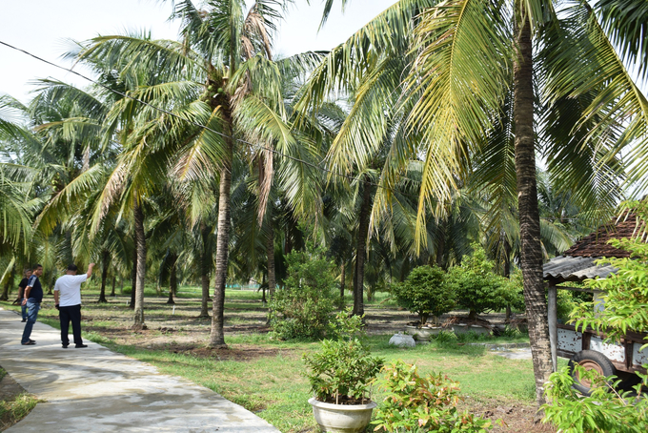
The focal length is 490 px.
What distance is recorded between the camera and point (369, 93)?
729 cm

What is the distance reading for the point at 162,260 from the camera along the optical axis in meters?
30.8

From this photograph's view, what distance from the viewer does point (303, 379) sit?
8.70 metres

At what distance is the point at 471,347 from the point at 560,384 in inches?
496

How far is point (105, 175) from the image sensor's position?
1551 cm

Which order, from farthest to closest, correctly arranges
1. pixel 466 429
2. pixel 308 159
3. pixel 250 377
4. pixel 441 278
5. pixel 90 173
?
pixel 441 278
pixel 90 173
pixel 308 159
pixel 250 377
pixel 466 429

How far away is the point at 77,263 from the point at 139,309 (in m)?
4.48

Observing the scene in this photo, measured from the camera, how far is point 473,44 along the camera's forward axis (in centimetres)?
488

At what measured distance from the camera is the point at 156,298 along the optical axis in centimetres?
4331

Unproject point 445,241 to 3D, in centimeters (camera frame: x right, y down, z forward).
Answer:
(698, 145, 2802)

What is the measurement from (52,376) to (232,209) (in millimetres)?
13594

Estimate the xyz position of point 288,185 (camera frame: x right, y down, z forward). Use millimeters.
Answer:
(-774, -671, 10555)

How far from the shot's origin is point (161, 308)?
94.9 feet

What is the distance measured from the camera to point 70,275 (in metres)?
9.79

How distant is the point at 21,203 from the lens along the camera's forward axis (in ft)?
38.2

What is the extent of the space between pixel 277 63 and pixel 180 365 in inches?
276

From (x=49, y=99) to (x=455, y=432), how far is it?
1524 cm

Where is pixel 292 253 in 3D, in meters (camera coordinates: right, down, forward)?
(-1.04, 1.19, 15.84)

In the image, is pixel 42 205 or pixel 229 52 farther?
pixel 42 205

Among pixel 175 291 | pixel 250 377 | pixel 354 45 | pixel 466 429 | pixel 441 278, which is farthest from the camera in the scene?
pixel 175 291

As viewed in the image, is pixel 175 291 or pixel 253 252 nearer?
pixel 253 252

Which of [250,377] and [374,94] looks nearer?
[374,94]

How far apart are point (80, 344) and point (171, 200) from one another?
10.9 meters
